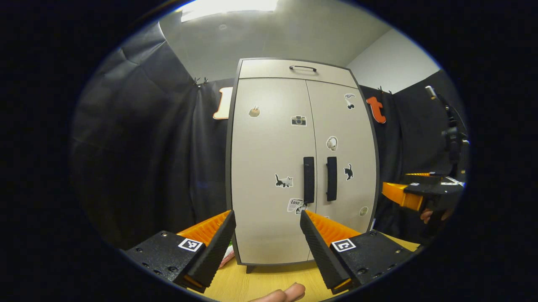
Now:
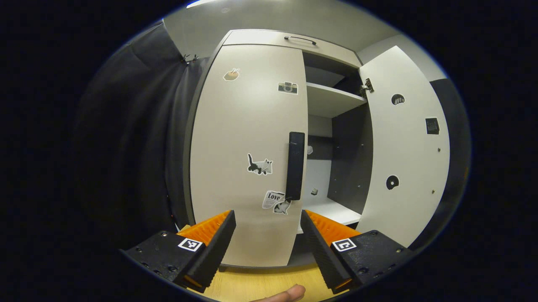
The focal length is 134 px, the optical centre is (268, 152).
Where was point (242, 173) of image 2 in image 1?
[272, 188]
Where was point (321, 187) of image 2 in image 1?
hidden
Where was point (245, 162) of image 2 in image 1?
[273, 180]
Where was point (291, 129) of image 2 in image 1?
[304, 154]
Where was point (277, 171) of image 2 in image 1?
[296, 185]
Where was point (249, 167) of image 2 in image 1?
[277, 183]
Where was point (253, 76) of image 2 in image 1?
[271, 112]
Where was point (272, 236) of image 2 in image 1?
[294, 234]
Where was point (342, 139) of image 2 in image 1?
hidden
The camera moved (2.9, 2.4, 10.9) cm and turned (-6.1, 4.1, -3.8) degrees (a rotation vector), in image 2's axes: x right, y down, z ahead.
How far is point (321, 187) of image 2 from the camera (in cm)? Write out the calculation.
Match in image 1: hidden, so can't triangulate
Estimated depth ≈ 60.0 cm
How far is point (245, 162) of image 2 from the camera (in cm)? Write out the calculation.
Match in image 1: (273, 180)
Lens distortion: small
Corrected for the turn = (273, 180) rotated by (6.1, -4.1, 3.8) degrees = (262, 165)
Disparity in x = 262 - 245 = 17 px
Pixels from centre = 262 - 268 = -6 px
Depth = (focal length · move right - pixels from centre · move ahead) / disparity = (134 · 2.9 - (-6) · 10.9) / 17 = (388.6 - (-65.4)) / 17 = 454 / 17 = 26.7 cm
